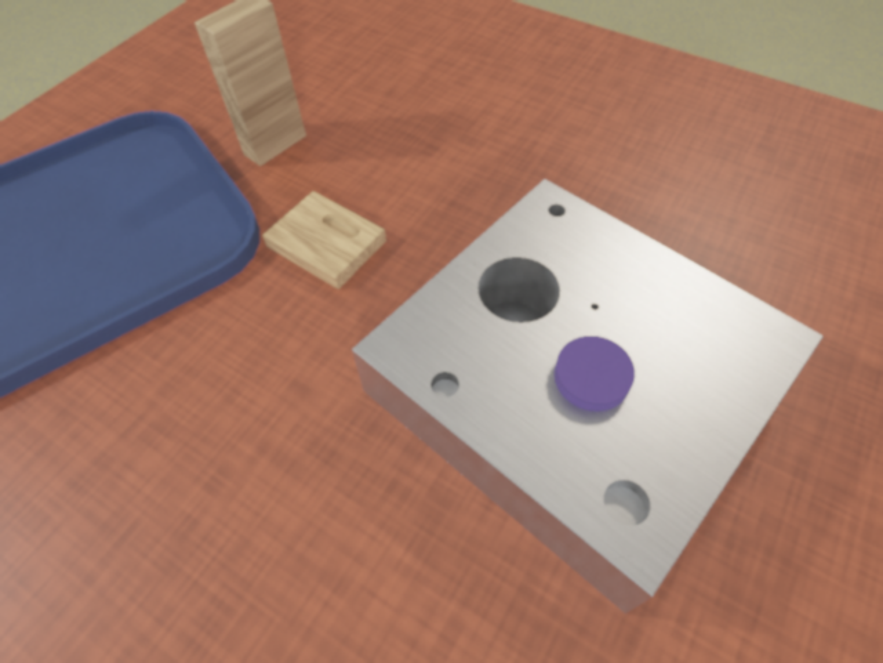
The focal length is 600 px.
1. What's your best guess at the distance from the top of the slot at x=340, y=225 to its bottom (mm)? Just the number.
4
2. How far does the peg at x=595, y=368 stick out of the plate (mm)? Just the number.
8
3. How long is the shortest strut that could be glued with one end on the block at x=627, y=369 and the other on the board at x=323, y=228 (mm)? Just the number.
65
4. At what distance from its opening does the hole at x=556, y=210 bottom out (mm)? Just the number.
9
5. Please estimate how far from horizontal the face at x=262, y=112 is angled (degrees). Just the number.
90
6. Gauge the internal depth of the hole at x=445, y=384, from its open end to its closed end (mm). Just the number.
8
